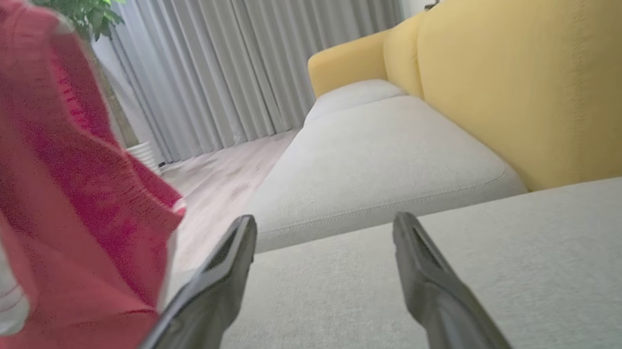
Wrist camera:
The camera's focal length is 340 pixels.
Seen from the camera, which is farther off, the surface at (325, 339) or the surface at (473, 340)?
A. the surface at (473, 340) B. the surface at (325, 339)
B
Report the point-to-point distance between the surface at (473, 340) and the surface at (31, 228).
A. 11.2 cm B. 40.7 cm C. 21.3 cm D. 77.7 cm
C
What distance separates the surface at (619, 250) from the surface at (325, 97)?
A. 224.7 cm B. 415.6 cm
A
